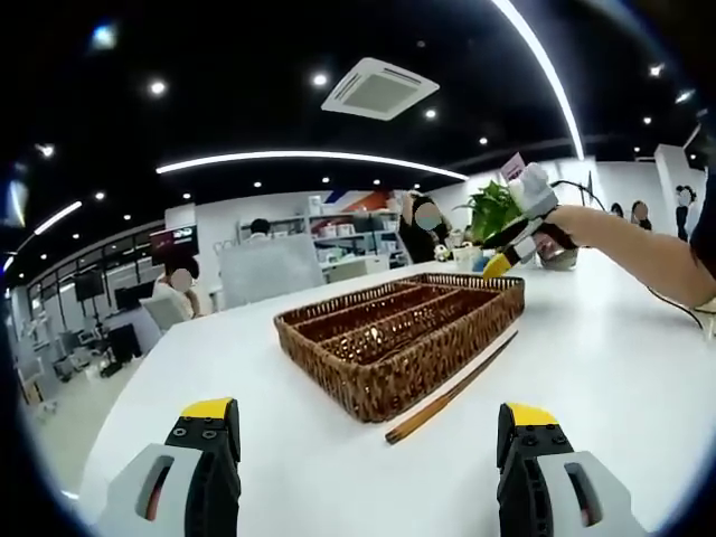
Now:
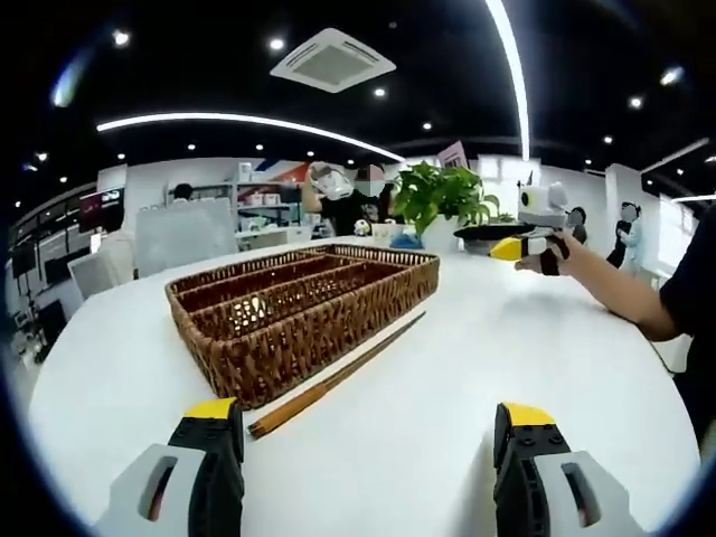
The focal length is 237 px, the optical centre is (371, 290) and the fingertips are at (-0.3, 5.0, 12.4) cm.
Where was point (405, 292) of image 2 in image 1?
[500, 315]
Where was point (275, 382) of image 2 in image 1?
[406, 397]
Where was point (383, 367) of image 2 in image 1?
[486, 384]
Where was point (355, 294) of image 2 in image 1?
[465, 320]
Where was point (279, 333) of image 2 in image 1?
[413, 356]
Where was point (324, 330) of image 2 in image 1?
[444, 352]
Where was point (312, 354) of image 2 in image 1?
[434, 372]
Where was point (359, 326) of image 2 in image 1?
[468, 347]
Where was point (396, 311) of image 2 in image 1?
[494, 332]
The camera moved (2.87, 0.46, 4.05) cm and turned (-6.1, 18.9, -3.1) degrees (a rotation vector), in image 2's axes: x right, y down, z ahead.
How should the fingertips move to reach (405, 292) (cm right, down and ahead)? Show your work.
Match in image 1: (500, 315)
Lens distortion: too large to triangulate
Estimated depth ≈ 27.7 cm
Right of the camera = (x - centre x) * depth / focal length = (405 - 371) * 27.7 / 237 = 4.0 cm
Down from the camera = (y - centre y) * depth / focal length = (292 - 290) * 27.7 / 237 = 0.2 cm
Offset = (right, down, depth) - fingertips = (4.0, 0.2, 27.7) - (-0.3, 5.0, 12.4) = (4.3, -4.8, 15.3) cm
Between the fingers? no
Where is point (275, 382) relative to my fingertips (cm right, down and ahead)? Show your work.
Match in image 1: (406, 397)
Lens distortion: too large to triangulate
Estimated depth ≈ 14.1 cm
Right of the camera ≈ -6.4 cm
Down from the camera ≈ 6.1 cm
Offset = (right, down, depth) - fingertips = (-6.4, 6.1, 14.1) - (-0.3, 5.0, 12.4) = (-6.1, 1.1, 1.7) cm
Between the fingers? no
